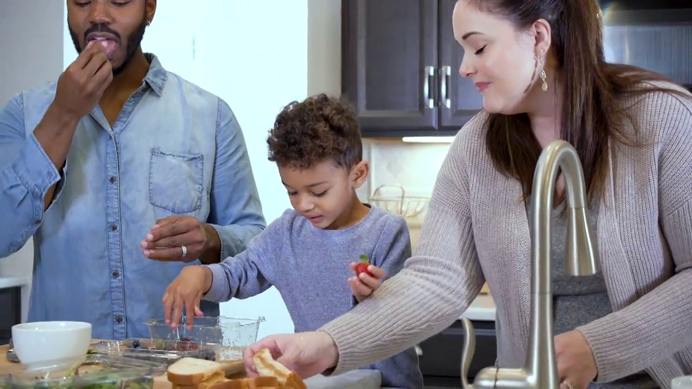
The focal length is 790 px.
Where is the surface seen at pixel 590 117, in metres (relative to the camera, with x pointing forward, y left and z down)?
(1.30, -0.40, -0.13)

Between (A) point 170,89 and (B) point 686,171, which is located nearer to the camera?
(B) point 686,171

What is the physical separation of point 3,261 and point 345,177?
79.8 inches

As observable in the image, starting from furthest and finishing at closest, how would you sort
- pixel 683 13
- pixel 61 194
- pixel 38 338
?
pixel 683 13 > pixel 61 194 > pixel 38 338

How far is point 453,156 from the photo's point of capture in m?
1.45

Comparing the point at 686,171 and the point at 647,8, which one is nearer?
the point at 686,171

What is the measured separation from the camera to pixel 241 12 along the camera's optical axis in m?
3.28

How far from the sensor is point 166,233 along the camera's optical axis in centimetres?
154

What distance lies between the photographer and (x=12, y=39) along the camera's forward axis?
3207mm

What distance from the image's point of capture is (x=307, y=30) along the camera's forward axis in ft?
10.3

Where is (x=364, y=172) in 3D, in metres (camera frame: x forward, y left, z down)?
(1.80, -0.04, -0.05)

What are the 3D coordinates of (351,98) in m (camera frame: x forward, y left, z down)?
(3.18, -0.02, -0.39)

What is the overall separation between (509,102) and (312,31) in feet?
6.57

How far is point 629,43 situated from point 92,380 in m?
2.47

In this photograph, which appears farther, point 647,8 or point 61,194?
point 647,8

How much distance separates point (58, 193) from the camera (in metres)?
1.64

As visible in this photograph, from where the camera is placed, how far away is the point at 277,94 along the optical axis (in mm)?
3201

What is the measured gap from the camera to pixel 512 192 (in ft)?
4.45

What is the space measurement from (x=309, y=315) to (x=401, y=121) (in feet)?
5.17

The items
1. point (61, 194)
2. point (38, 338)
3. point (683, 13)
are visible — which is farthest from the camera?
point (683, 13)

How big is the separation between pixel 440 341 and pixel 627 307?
1.65 meters

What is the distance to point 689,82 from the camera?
2.85 meters

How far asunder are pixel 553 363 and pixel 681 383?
13 cm
